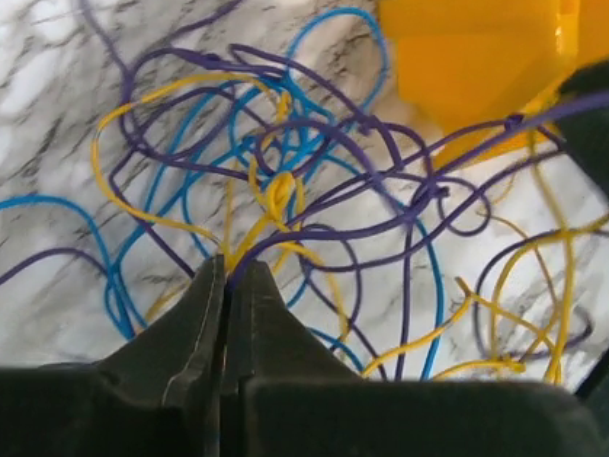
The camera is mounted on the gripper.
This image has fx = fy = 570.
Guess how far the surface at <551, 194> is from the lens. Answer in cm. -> 29
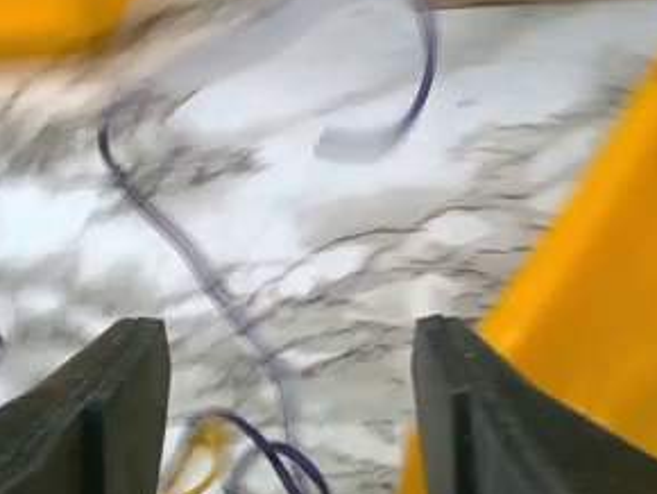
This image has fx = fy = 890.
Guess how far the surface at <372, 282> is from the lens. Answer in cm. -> 30
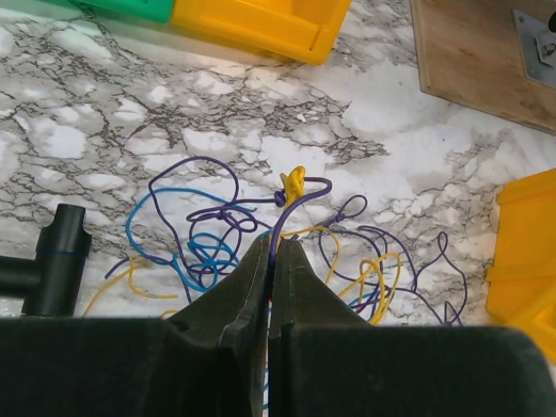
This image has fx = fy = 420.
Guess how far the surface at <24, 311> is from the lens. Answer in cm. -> 21
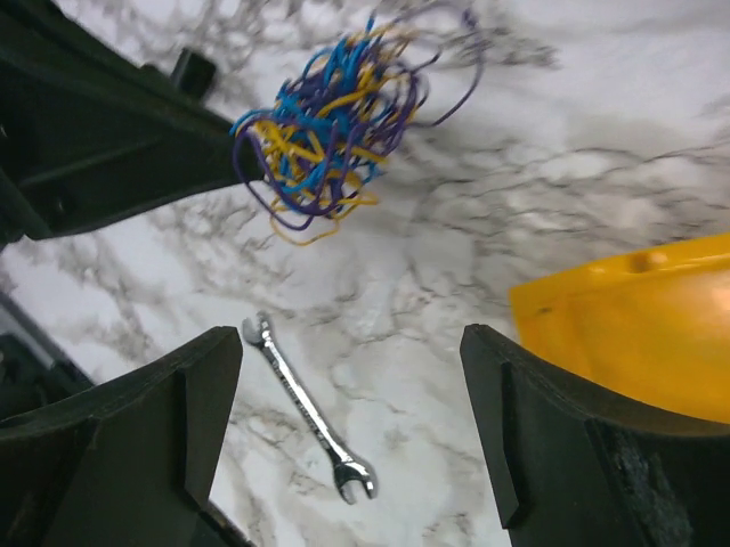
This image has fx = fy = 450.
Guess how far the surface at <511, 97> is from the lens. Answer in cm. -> 25
